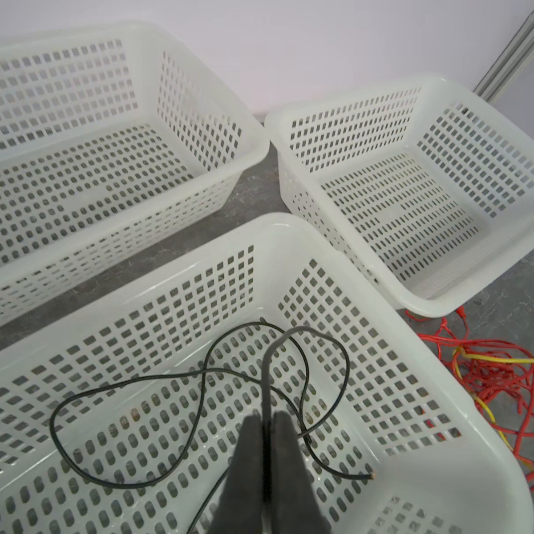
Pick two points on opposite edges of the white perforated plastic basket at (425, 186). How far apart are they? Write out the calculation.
Physical size: about 26.2 cm
Edges: (328, 97), (510, 266)
Apparent size = sqrt((510 - 328)^2 + (266 - 97)^2) = 248 px
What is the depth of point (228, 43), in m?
0.42
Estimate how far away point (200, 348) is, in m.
0.29
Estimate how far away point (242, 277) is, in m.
0.28
